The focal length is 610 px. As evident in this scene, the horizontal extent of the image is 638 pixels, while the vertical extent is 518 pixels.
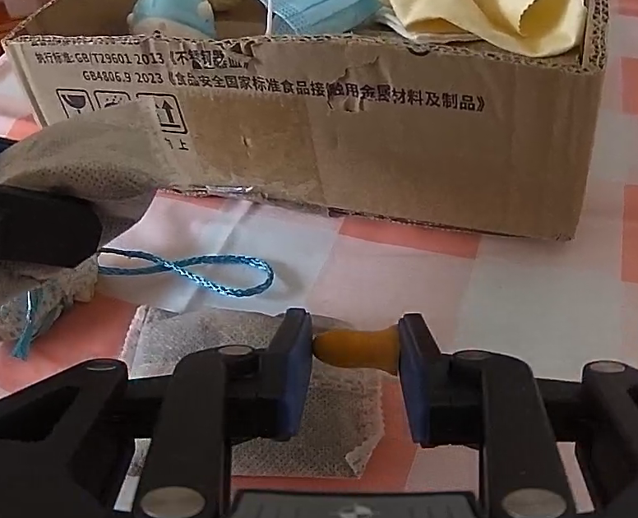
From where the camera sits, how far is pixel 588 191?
23.6 cm

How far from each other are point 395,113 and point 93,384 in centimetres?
14.2

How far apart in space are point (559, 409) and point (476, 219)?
13.9cm

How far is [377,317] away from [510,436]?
14.1cm

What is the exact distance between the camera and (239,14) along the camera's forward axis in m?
0.351

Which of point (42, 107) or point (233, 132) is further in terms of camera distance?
point (42, 107)

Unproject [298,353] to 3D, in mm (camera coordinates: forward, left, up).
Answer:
(116, 4, -18)

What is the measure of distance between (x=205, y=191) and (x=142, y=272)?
0.156ft

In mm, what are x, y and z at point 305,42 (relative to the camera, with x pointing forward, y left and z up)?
(188, 5, 69)

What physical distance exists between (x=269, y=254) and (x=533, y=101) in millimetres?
117

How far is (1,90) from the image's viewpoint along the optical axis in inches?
14.36

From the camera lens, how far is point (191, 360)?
96 millimetres

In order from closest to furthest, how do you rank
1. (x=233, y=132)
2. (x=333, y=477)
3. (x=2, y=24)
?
(x=333, y=477) < (x=233, y=132) < (x=2, y=24)

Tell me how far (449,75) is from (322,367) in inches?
3.76

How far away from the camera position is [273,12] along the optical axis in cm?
29.7

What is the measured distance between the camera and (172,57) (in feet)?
0.700

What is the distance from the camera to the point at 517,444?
0.232ft

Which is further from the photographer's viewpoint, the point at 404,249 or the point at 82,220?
the point at 404,249

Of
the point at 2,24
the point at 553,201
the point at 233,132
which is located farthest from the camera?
the point at 2,24

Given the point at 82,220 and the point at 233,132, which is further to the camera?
the point at 233,132

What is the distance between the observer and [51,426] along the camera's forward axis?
0.081 meters

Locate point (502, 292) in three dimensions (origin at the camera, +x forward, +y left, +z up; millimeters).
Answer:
(212, -65, -13)

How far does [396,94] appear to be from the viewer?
191mm
